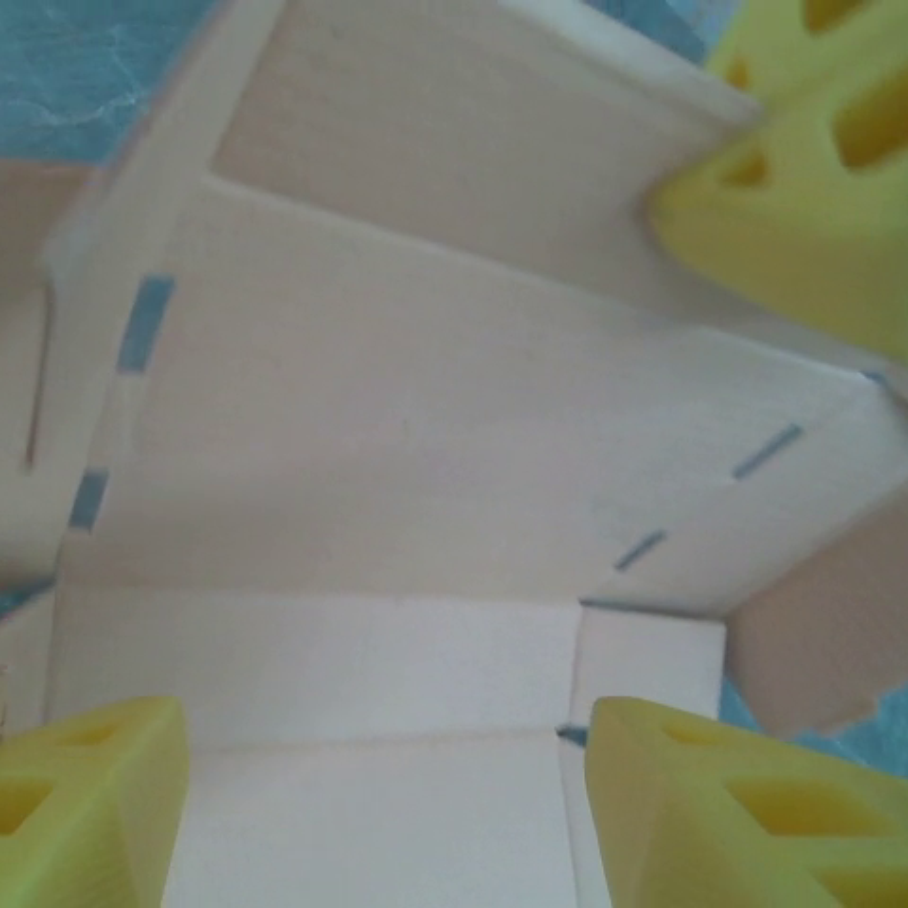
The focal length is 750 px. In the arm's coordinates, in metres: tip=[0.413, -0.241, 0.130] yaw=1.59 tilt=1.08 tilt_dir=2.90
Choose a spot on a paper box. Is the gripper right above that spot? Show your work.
Paper box: at (405, 473)
Going straight down, the gripper lands at: (205, 822)
Error right in the image ≈ 0.015 m
Error up in the image ≈ 0.056 m
Image right, in the arm's axes = (cos(yaw), sin(yaw)) = (cos(1.59), sin(1.59)) = (-0.019, 1.000)
Image up, in the arm's axes = (-sin(yaw), cos(yaw)) = (-1.000, -0.019)
Move = error right * image right + error up * image up = 0.015 * (-0.019, 1.000) + 0.056 * (-1.000, -0.019) = (-0.056, 0.014) m
Goal = tip + move = (0.413, -0.241) + (-0.056, 0.014) = (0.357, -0.227) m
Length of the move = sqrt((-0.056)^2 + 0.014^2) = 0.058 m
Lined up (within 0.02 m)? 0.058 >= 0.02, so no
